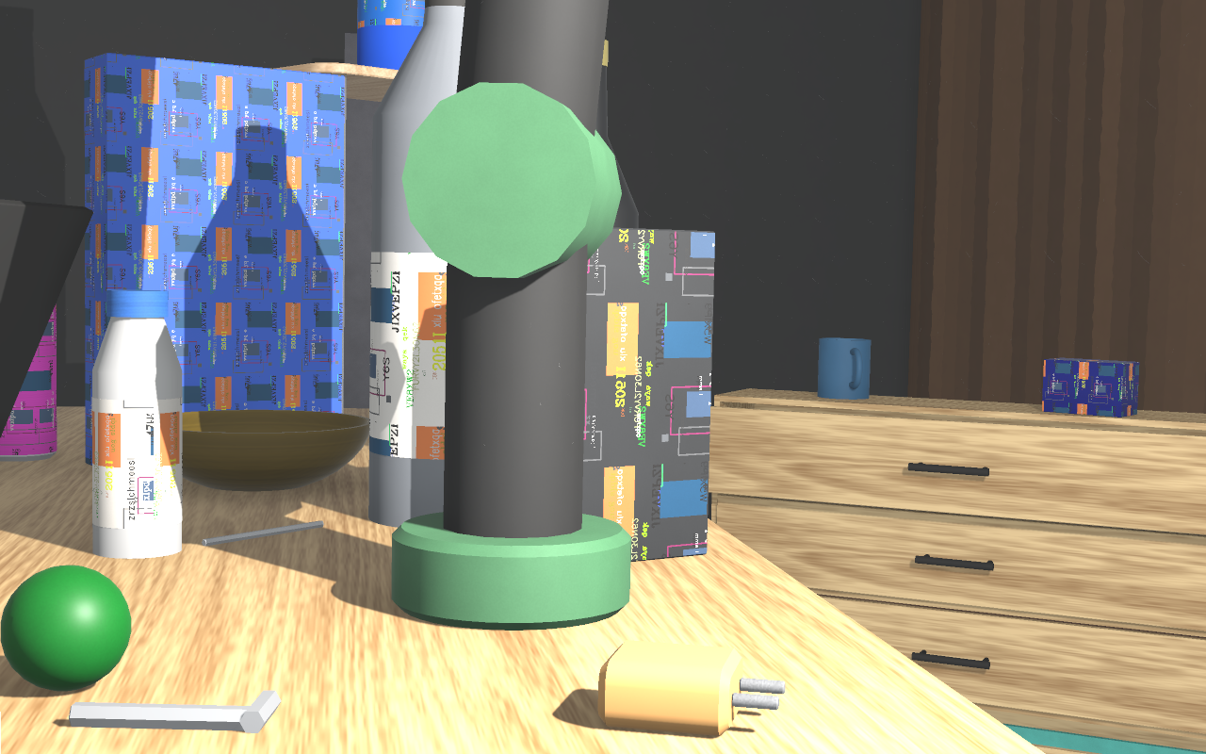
So how far away from us is the bottle @ (137,431) in this picture?
[a] 49 cm [b] 76 cm [c] 31 cm
[b]
What's the camera-distance offset of pixel (80,399) beyond the bowl @ (268,450)?
[a] 435 cm [b] 193 cm [c] 289 cm [d] 128 cm
[c]
Camera-to-charger @ (678,688) range?
[a] 102 cm [b] 49 cm
[b]
I want to know how far pixel (979,425) is from the camera.
[a] 85 cm [b] 341 cm [c] 215 cm [d] 135 cm
[c]
please estimate depth for pixel (118,197)
[a] 106 cm [b] 213 cm
[a]
